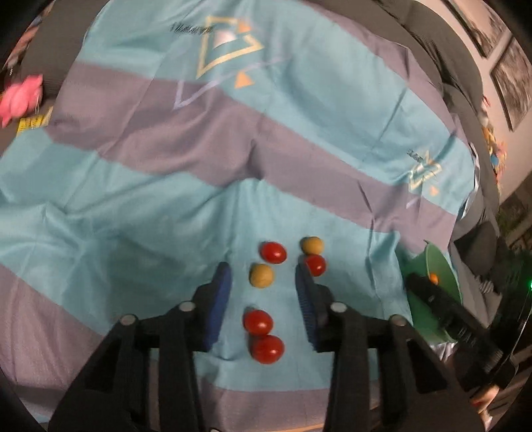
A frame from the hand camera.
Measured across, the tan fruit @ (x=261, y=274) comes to 26 mm.
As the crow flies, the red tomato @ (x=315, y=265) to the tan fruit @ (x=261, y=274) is 73 mm.
